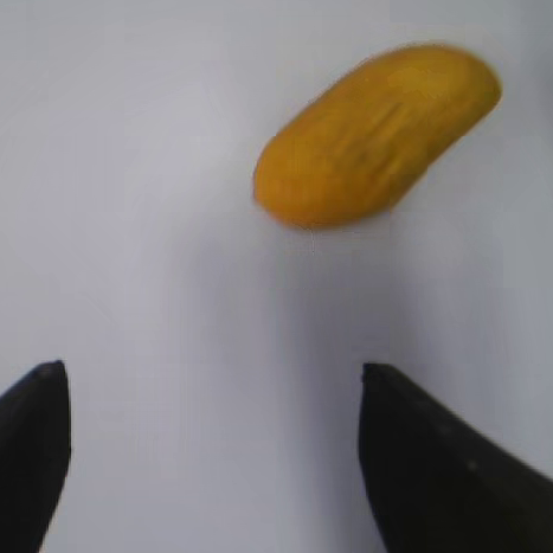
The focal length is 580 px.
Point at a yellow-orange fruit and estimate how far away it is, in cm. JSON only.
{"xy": [377, 134], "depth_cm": 23.0}
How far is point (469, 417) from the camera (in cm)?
30.1
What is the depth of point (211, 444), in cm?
32.1
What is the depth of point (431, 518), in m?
0.086
